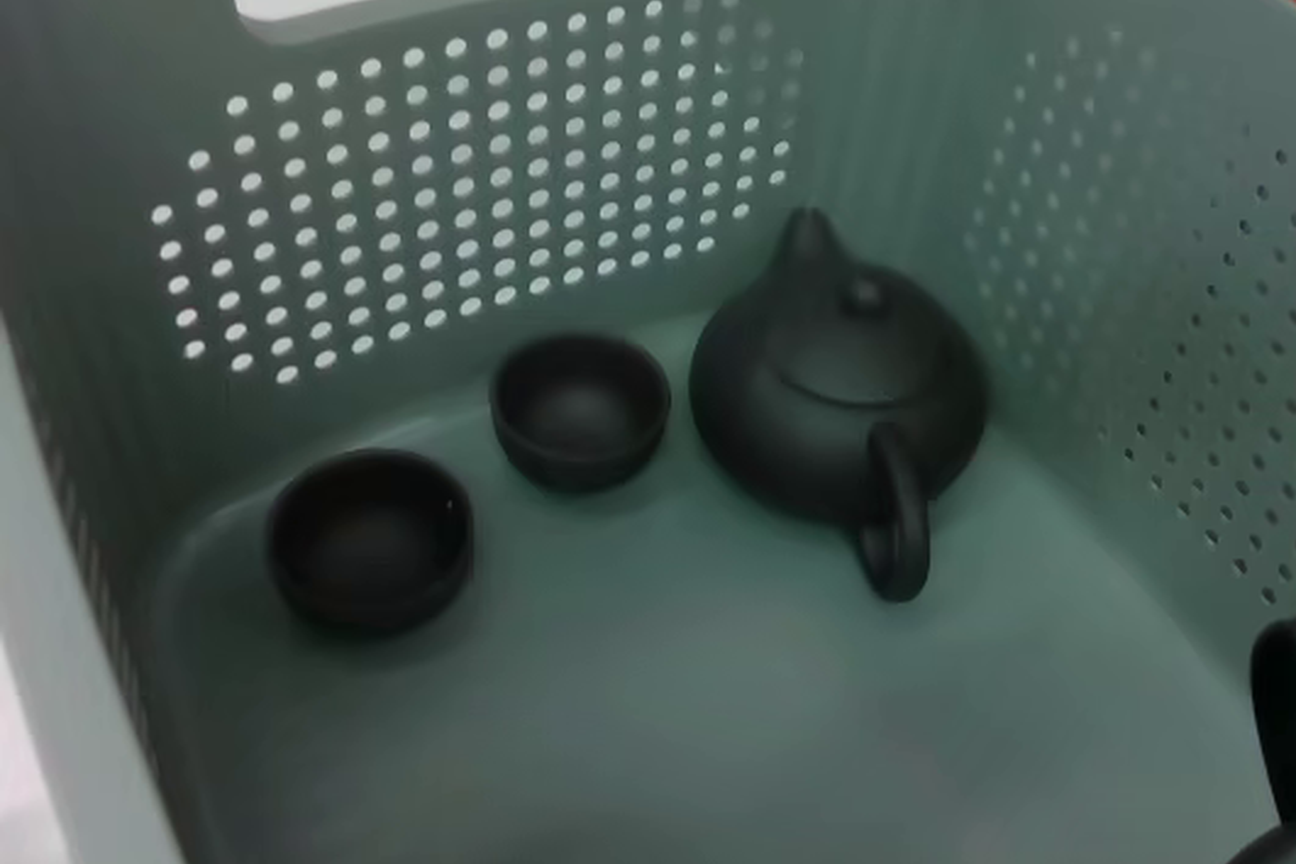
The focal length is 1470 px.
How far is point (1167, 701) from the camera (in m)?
0.394
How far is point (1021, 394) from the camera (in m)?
0.439
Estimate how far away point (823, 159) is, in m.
0.435
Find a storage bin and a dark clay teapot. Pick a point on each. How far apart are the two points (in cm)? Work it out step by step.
Storage bin: pixel (1245, 272), depth ≈ 35.1 cm
Dark clay teapot: pixel (838, 391), depth ≈ 39.3 cm
Difference in the image plane ≈ 10.0 cm
Depth difference = 39.3 - 35.1 = 4.2 cm
Total distance = √(difference in the image plane² + depth difference²) = √(10.0² + 4.2²) = 10.8 cm
